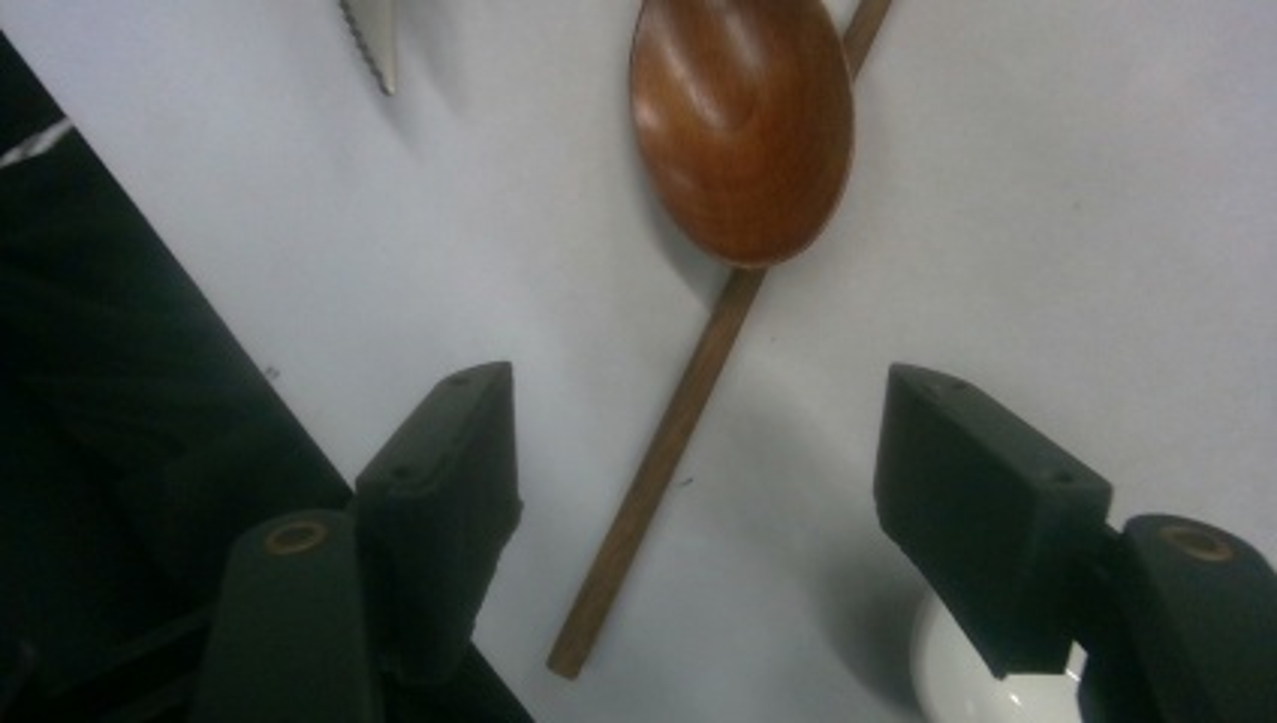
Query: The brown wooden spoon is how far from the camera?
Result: It's about 11.8 centimetres away.
